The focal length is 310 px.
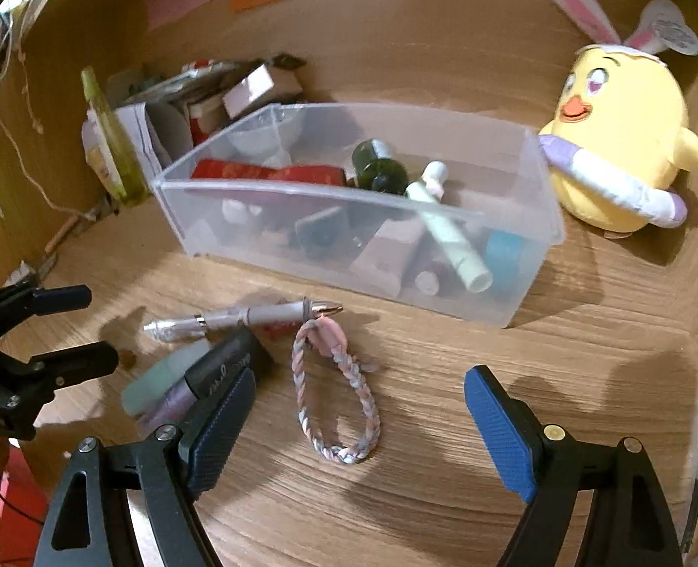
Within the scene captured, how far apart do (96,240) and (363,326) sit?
383 millimetres

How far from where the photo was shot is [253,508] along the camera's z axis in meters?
0.109

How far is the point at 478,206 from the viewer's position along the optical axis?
24.6cm

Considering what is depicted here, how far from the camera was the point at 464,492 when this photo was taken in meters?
0.106

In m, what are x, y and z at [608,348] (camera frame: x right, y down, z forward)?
(0.163, 0.040, 0.138)

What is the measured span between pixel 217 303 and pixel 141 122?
0.828 feet

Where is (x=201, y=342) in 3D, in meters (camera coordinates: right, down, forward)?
(-0.088, 0.034, 0.164)

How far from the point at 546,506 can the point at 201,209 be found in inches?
8.95

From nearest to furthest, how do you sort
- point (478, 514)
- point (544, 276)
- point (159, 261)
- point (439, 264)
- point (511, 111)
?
1. point (478, 514)
2. point (439, 264)
3. point (544, 276)
4. point (159, 261)
5. point (511, 111)

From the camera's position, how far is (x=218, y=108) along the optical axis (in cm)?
31.1

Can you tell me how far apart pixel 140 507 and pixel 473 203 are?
331 mm

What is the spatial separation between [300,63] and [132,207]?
0.298 metres

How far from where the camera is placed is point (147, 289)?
22.2 cm

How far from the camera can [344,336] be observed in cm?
16.1

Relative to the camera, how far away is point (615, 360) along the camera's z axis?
0.132 metres

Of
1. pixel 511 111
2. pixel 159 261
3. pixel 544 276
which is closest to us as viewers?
pixel 544 276

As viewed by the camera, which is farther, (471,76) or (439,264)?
(471,76)

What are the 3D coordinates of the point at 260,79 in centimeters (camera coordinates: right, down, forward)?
(-10.2, -23.1, 28.0)

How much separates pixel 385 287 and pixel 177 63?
1.636 ft

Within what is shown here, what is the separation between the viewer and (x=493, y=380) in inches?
3.72

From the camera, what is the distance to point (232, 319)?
6.66 inches

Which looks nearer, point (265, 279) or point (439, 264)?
point (439, 264)

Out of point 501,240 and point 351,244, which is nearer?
point 501,240
